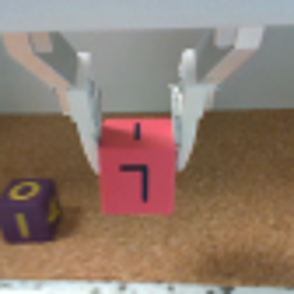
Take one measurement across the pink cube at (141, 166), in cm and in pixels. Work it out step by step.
True span ≈ 3.2 cm
Opposite edges: (103, 166), (173, 166)
Span in pixels = 173 - 103 = 70 px
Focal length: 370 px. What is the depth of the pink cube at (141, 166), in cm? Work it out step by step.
Distance from the camera = focal length × true span / span in pixels = 370 × 3.2 / 70 = 16.9 cm
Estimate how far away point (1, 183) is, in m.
0.338
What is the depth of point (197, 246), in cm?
25.2
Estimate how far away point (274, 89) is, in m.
0.460
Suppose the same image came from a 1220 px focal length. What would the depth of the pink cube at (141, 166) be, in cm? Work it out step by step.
Distance from the camera = focal length × true span / span in pixels = 1220 × 3.2 / 70 = 55.8 cm
